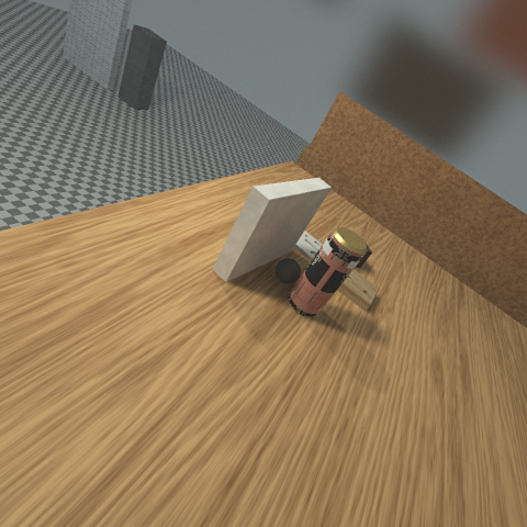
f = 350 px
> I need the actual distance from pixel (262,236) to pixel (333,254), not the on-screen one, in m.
0.098
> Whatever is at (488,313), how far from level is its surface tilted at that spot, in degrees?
0
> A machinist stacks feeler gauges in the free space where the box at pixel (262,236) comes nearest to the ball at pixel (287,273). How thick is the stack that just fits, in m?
0.019
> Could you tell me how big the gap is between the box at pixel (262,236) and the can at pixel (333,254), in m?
0.064
